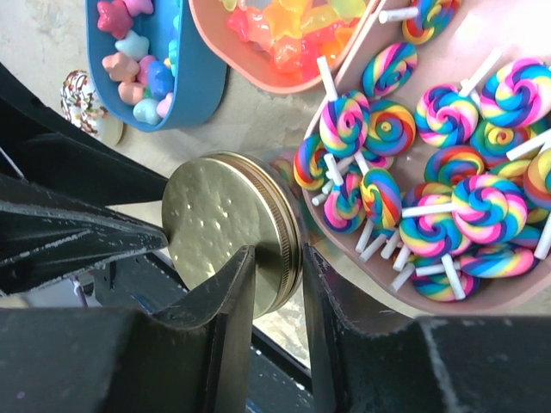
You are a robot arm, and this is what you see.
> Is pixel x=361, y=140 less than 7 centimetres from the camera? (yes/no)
No
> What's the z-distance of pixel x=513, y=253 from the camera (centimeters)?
I'd say 12.0 centimetres.
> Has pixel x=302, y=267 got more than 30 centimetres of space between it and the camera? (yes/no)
No
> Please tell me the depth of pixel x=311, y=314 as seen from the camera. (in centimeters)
Somewhere near 11.3 centimetres.
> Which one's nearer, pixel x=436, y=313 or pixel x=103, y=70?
I'd say pixel x=436, y=313.
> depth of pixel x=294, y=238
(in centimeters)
It's 14.6 centimetres away.
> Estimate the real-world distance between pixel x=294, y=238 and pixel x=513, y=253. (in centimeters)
Around 8.2 centimetres, point to point.
